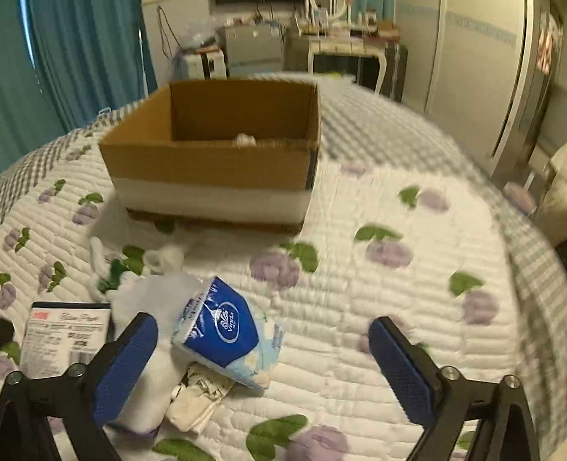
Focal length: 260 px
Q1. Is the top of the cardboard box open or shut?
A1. Open

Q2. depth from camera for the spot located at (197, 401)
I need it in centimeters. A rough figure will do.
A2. Approximately 14 cm.

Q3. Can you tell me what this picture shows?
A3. An open gripper is over a bed with a white floral quilt, where a blue tissue pack and other small items lie in front of a cardboard box, with curtains and a table in the background.

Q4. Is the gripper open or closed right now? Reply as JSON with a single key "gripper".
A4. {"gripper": "open"}

